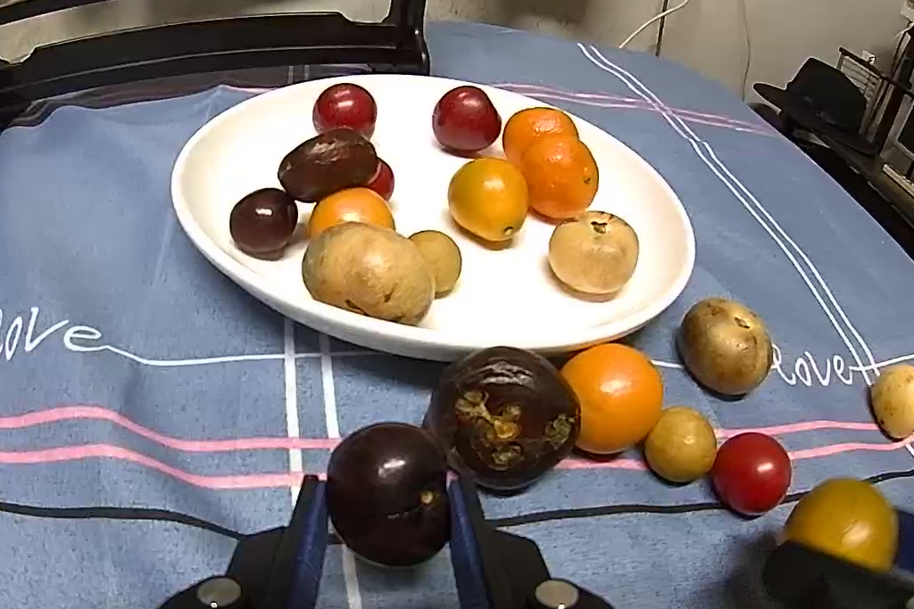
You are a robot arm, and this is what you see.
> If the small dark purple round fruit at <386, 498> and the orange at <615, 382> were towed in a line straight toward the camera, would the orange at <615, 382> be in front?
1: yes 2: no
2: no
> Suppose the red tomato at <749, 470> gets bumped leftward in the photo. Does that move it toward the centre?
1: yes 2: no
1: yes
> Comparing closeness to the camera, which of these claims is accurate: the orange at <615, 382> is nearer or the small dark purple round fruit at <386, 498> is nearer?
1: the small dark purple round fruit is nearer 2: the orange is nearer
1: the small dark purple round fruit is nearer
